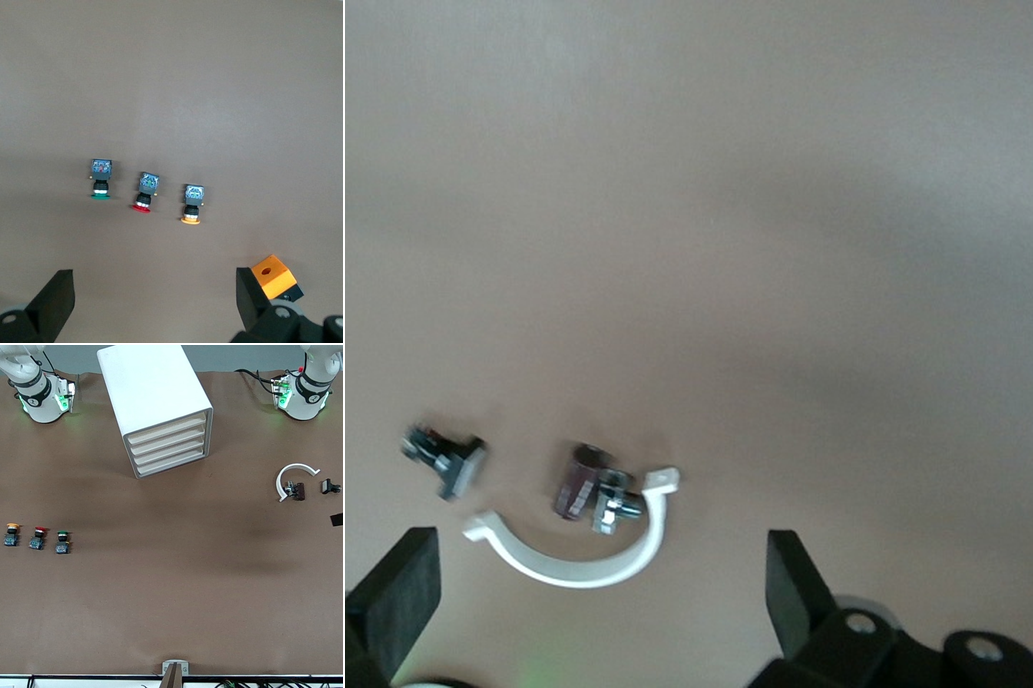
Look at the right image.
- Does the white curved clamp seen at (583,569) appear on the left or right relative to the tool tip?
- Looks like left.
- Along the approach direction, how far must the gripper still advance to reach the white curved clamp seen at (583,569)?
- Looks like 337 mm.
